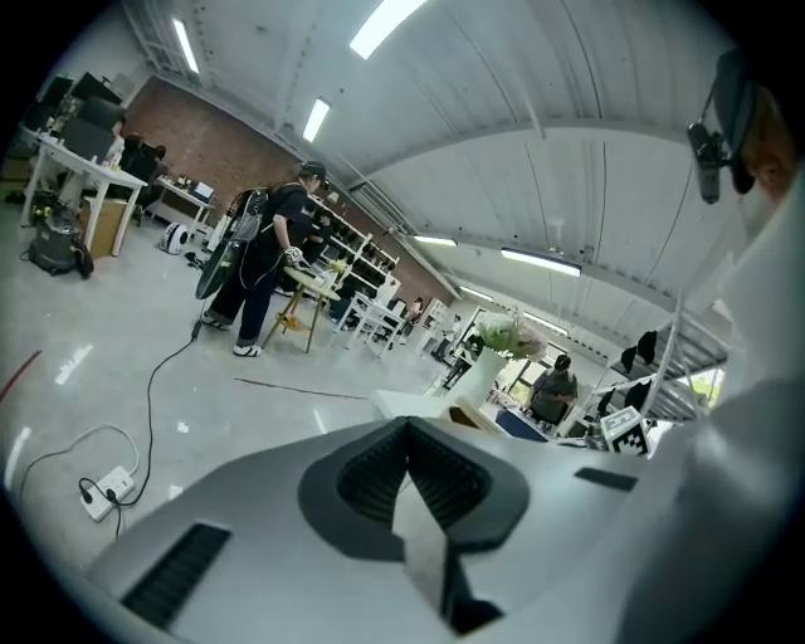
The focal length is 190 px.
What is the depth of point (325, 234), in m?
3.15
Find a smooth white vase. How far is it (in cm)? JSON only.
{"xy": [473, 388], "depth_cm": 44.0}
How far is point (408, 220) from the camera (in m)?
4.07
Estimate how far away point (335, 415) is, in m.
1.33
